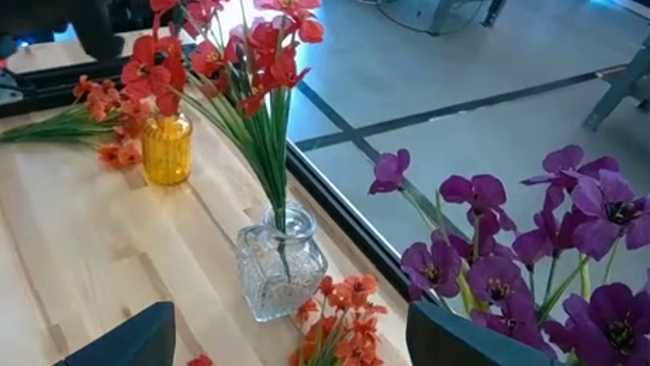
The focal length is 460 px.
[request] how much further forward from the gripper tips to the small purple blossom at (625, 216)
[reply] ~0.060 m.
[request] What is the lateral distance, with direction, from the gripper tips to the small purple blossom at (625, 216)?
[reply] 0.121 m right.
[request] How much up-down offset separates the small purple blossom at (625, 216) from the TCP's approach line in the tool frame?
[reply] 0.009 m up.
